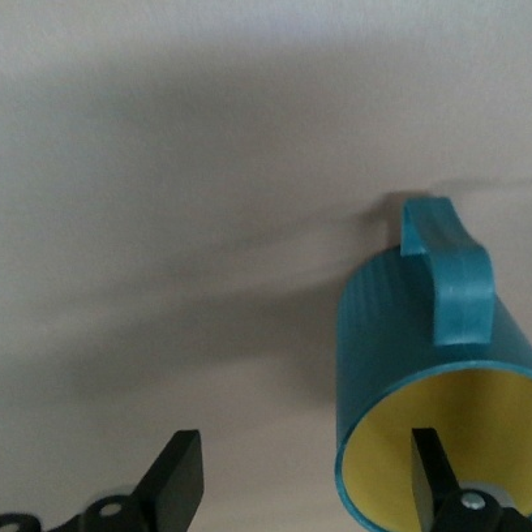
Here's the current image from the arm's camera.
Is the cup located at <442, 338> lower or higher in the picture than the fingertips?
higher
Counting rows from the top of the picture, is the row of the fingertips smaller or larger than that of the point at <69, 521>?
smaller
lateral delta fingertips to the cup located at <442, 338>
0.042 metres right
